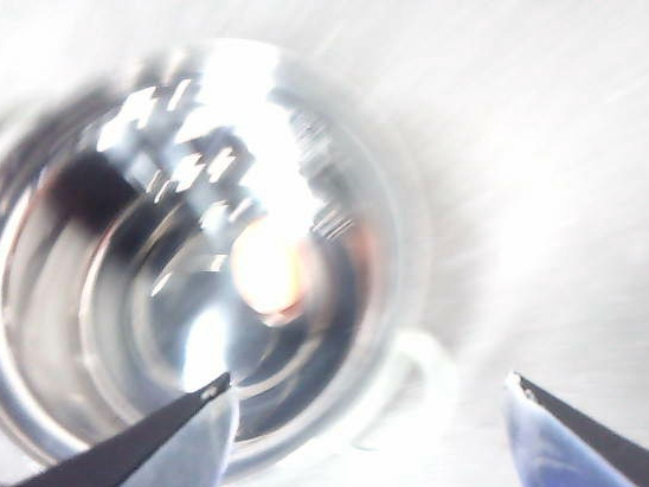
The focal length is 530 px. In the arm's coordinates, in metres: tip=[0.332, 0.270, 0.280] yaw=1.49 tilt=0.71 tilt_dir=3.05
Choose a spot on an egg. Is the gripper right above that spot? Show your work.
Egg: at (272, 270)
Going straight down, the gripper lands at: (362, 427)
Gap right in the picture ≈ -0.067 m
Gap up in the picture ≈ 0.116 m
Picture right, in the arm's axes = (cos(yaw), sin(yaw)) = (cos(1.49), sin(1.49)) = (0.081, 0.997)
Picture up, in the arm's axes = (-sin(yaw), cos(yaw)) = (-0.997, 0.081)
Move = gap right * picture right + gap up * picture up = -0.067 * (0.081, 0.997) + 0.116 * (-0.997, 0.081) = (-0.121, -0.057) m
Target = tip + move = (0.332, 0.270) + (-0.121, -0.057) = (0.211, 0.213) m
Distance to move = sqrt((-0.121)^2 + (-0.057)^2) = 0.134 m
Lined up (within 0.02 m)? 0.134 >= 0.02, so no
